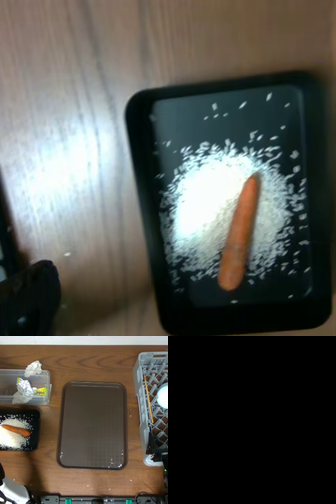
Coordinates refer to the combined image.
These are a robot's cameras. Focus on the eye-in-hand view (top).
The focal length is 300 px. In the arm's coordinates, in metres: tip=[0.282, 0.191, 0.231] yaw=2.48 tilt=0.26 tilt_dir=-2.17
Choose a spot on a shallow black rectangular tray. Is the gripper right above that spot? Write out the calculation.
Shallow black rectangular tray: at (142, 187)
Going straight down, the gripper lands at: (201, 155)
Error right in the image ≈ -0.063 m
Error up in the image ≈ -0.033 m
Image right, in the arm's axes = (cos(yaw), sin(yaw)) = (cos(2.48), sin(2.48)) = (-0.789, 0.614)
Image up, in the arm's axes = (-sin(yaw), cos(yaw)) = (-0.614, -0.789)
Move = error right * image right + error up * image up = -0.063 * (-0.789, 0.614) + (-0.033) * (-0.614, -0.789) = (0.070, -0.013) m
New position = tip + move = (0.282, 0.191) + (0.070, -0.013) = (0.352, 0.178) m
Distance to move = sqrt(0.070^2 + (-0.013)^2) = 0.071 m
Lined up (within 0.02 m)? 0.071 >= 0.02, so no
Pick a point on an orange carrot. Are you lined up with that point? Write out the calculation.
Orange carrot: at (238, 233)
Going straight down, the gripper lands at: (201, 155)
Error right in the image ≈ 0.041 m
Error up in the image ≈ -0.082 m
Image right, in the arm's axes = (cos(yaw), sin(yaw)) = (cos(2.48), sin(2.48)) = (-0.789, 0.614)
Image up, in the arm's axes = (-sin(yaw), cos(yaw)) = (-0.614, -0.789)
Move = error right * image right + error up * image up = 0.041 * (-0.789, 0.614) + (-0.082) * (-0.614, -0.789) = (0.018, 0.090) m
New position = tip + move = (0.282, 0.191) + (0.018, 0.090) = (0.300, 0.281) m
Distance to move = sqrt(0.018^2 + 0.090^2) = 0.092 m
Lined up (within 0.02 m)? 0.092 >= 0.02, so no
